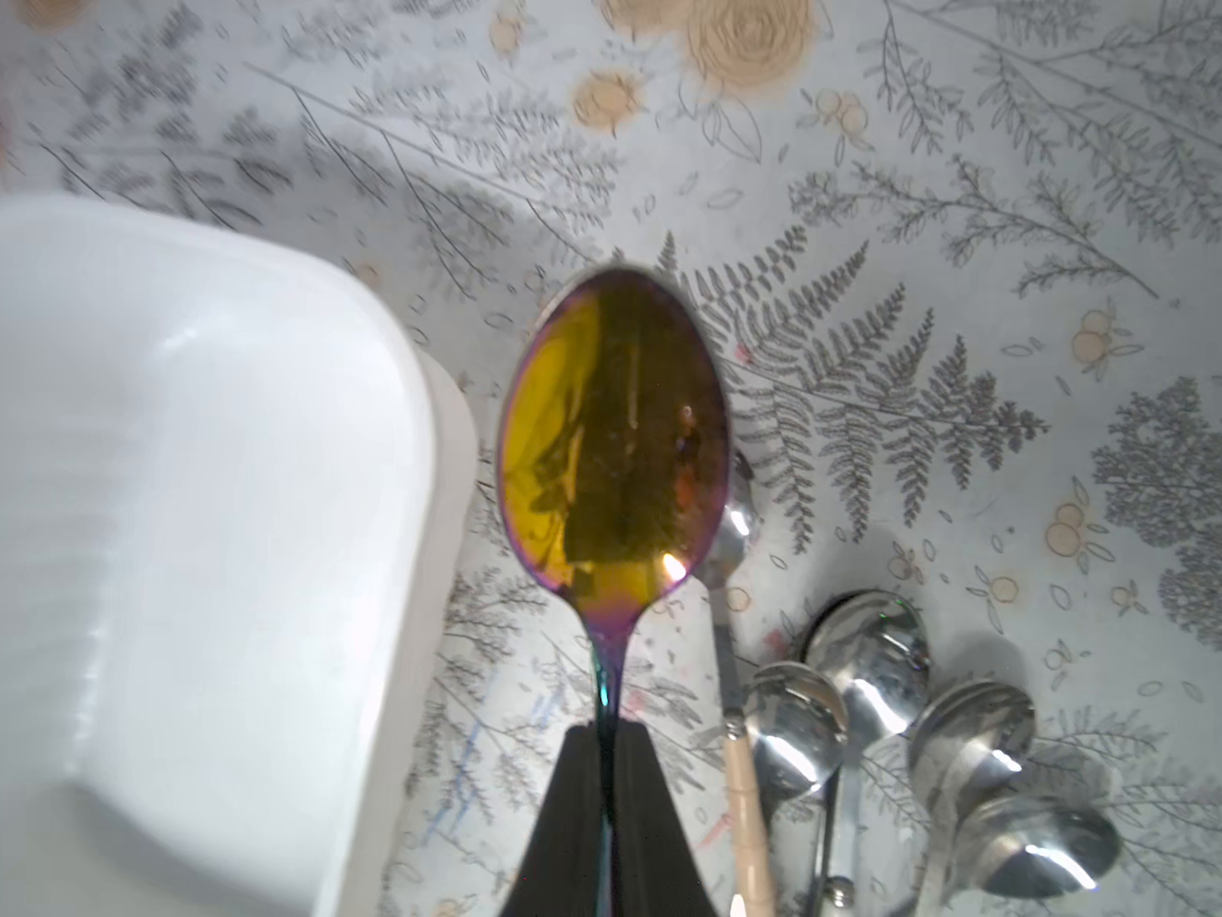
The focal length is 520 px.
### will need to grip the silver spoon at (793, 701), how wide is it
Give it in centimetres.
3.1 cm.

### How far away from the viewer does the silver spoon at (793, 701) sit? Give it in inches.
6.4 in.

